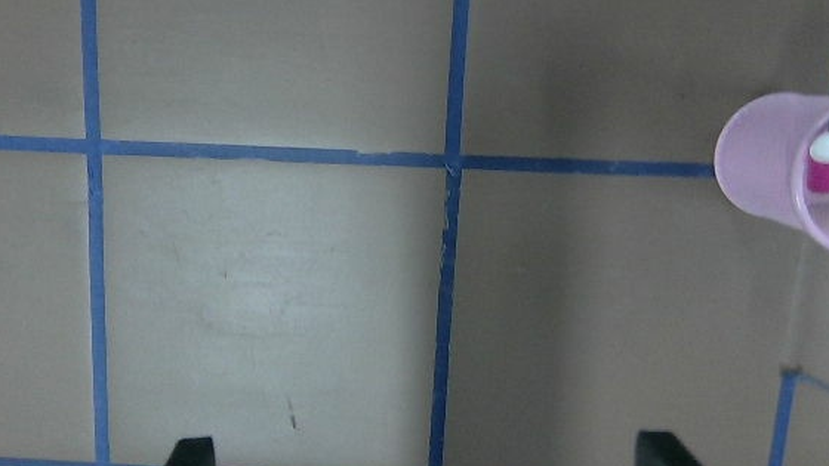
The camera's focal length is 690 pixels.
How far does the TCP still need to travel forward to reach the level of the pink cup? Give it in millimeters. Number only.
242
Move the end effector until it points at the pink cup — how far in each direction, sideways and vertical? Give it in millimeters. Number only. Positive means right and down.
+210, -54
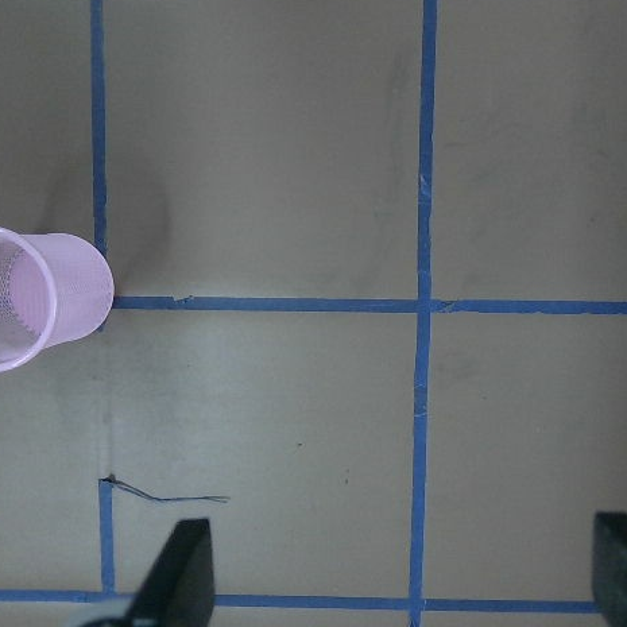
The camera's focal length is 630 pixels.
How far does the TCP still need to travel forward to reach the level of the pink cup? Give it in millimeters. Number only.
316
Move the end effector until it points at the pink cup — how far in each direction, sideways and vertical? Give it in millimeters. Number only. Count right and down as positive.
-273, -29
